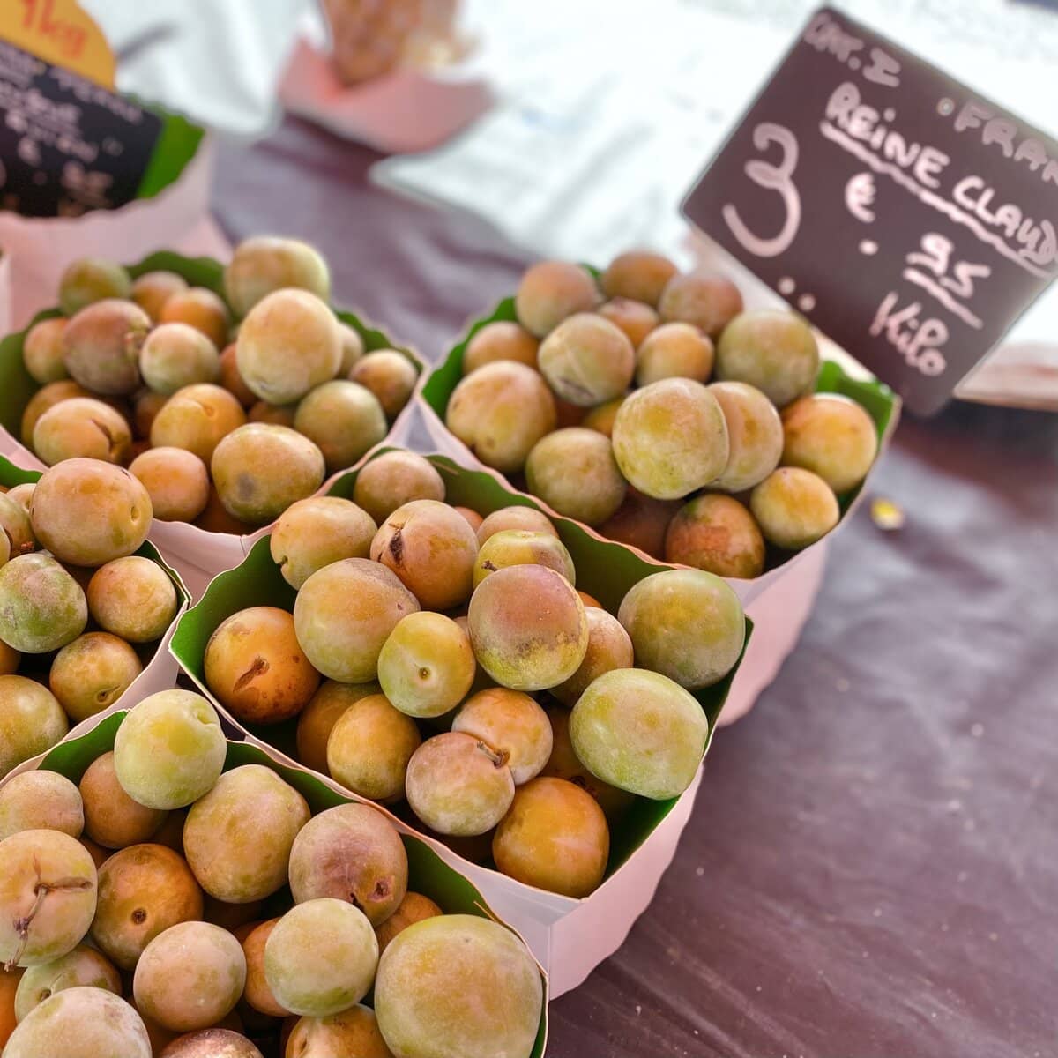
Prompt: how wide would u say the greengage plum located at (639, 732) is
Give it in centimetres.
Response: Around 3.9 cm.

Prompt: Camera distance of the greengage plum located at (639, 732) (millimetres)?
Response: Around 416 mm.

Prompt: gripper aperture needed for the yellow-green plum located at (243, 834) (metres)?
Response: Around 0.039 m.

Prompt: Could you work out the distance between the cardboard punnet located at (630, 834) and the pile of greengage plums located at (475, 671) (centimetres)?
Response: Around 6.7 cm.

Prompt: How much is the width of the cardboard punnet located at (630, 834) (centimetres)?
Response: Around 11.6 cm.

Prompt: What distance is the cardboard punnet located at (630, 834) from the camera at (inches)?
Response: Around 17.2 in.

